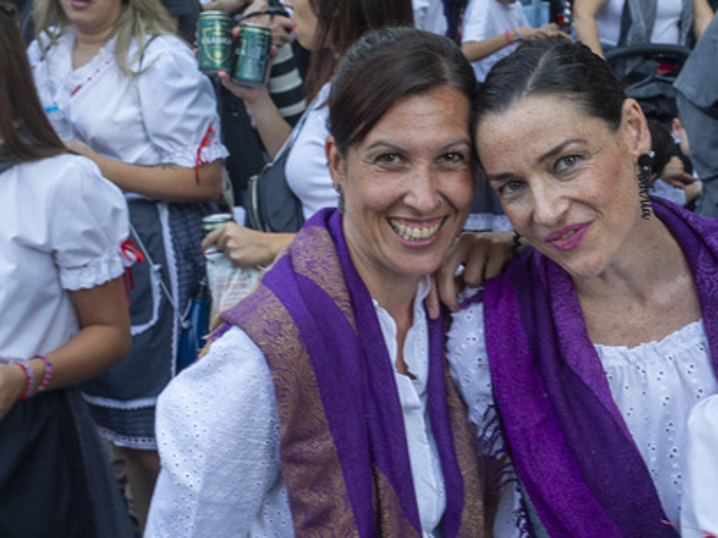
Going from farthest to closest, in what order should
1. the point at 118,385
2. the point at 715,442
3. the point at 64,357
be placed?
the point at 118,385
the point at 64,357
the point at 715,442

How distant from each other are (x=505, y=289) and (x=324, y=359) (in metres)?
0.41

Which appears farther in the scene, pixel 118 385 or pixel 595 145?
pixel 118 385

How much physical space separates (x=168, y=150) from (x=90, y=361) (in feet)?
3.57

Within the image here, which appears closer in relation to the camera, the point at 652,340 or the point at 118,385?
the point at 652,340

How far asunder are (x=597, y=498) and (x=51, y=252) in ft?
5.27

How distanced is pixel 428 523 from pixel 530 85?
776mm

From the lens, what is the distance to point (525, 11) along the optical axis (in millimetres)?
6630

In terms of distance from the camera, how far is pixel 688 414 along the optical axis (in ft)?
8.01

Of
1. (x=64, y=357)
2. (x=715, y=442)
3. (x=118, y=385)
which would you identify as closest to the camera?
(x=715, y=442)

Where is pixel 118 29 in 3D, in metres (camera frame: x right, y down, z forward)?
(-0.75, -0.75, 4.45)

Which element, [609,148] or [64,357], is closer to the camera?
[609,148]

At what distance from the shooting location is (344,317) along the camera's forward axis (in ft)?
7.73

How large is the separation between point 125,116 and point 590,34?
7.22 ft

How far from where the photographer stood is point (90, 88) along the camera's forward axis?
4450mm

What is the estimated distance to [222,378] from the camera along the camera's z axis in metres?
2.31

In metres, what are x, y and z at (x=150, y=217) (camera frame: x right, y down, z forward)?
(-0.65, -0.16, 4.49)

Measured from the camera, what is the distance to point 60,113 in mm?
4521

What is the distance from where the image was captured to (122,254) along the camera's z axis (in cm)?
356

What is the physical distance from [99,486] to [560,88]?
1.81 meters

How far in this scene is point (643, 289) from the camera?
2553mm

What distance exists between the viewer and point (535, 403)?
8.03ft

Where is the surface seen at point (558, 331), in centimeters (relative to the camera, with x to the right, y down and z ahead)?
(35, 11, 248)
